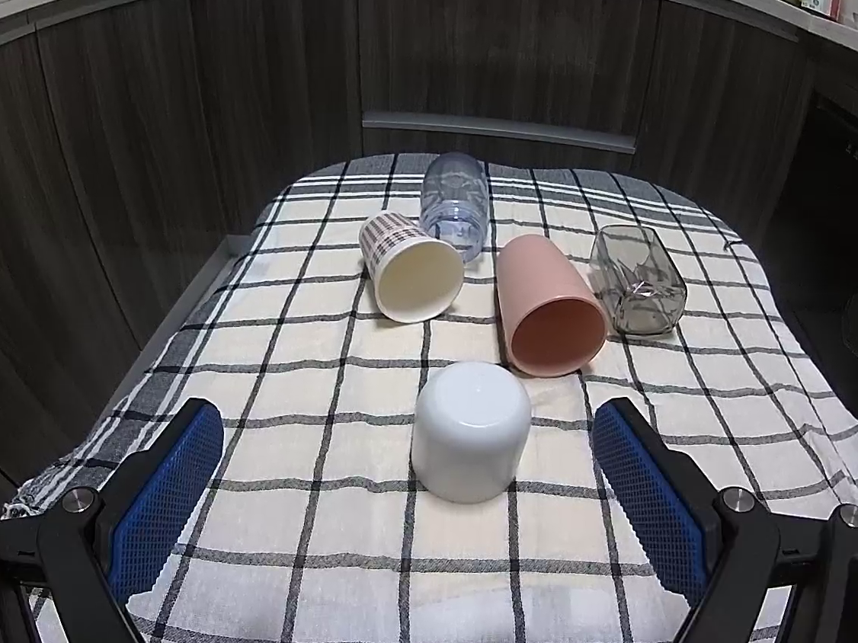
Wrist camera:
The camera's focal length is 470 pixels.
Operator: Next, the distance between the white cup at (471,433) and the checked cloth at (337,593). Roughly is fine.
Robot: About 12 centimeters
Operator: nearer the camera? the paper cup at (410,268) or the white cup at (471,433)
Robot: The white cup
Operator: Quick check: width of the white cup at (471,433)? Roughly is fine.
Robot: About 6 centimeters
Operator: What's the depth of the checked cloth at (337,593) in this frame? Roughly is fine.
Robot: About 21 centimeters
